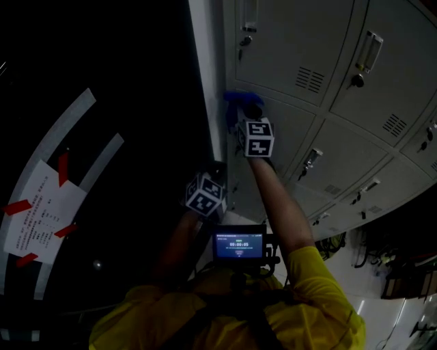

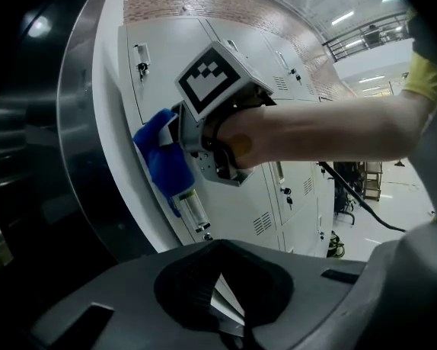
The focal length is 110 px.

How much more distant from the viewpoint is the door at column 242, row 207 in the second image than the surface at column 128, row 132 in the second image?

About 9.5 centimeters.

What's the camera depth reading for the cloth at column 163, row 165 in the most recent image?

About 20.5 centimeters.

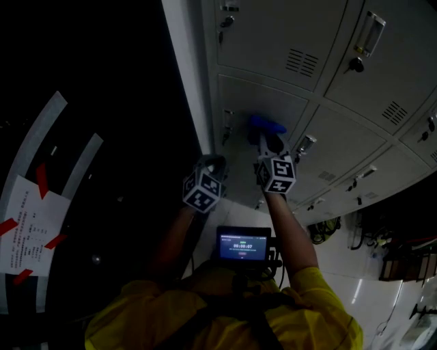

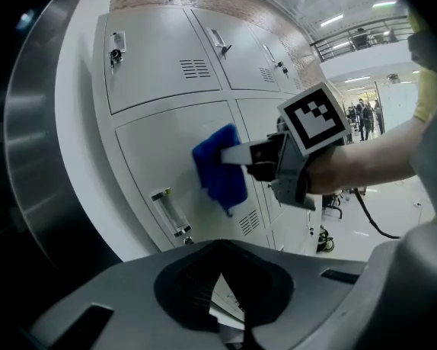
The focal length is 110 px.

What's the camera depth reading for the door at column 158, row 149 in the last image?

About 20.8 centimeters.

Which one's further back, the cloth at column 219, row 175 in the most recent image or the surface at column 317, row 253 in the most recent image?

The surface at column 317, row 253 in the most recent image.

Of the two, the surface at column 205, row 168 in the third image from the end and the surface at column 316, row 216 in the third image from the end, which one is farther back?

The surface at column 316, row 216 in the third image from the end.

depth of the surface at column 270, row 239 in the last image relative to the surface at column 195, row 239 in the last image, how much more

About 13.0 centimeters.

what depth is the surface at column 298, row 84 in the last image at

About 45.8 centimeters.

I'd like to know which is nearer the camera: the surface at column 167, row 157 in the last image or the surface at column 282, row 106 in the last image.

The surface at column 282, row 106 in the last image.

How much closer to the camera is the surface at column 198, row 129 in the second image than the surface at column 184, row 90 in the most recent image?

10.5 centimeters.

